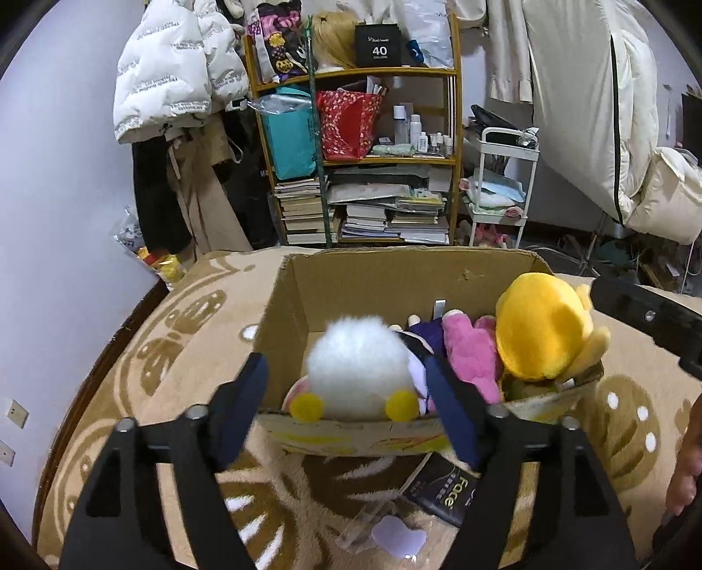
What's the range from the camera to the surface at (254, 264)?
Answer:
I'd say 0.443 metres.
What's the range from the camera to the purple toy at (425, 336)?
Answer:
I'd say 0.246 metres.
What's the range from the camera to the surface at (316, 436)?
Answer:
I'd say 0.151 metres.
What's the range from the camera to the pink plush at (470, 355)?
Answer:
I'd say 0.200 metres.
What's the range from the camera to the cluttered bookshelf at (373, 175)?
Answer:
I'd say 0.946 metres.
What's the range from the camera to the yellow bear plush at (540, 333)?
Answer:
I'd say 0.135 metres.
